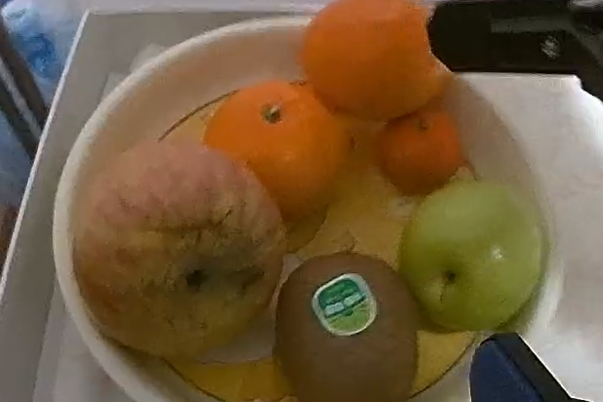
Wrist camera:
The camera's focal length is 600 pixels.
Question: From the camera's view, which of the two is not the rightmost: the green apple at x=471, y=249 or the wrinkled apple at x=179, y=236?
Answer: The wrinkled apple

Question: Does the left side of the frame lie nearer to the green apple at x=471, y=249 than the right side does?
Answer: No

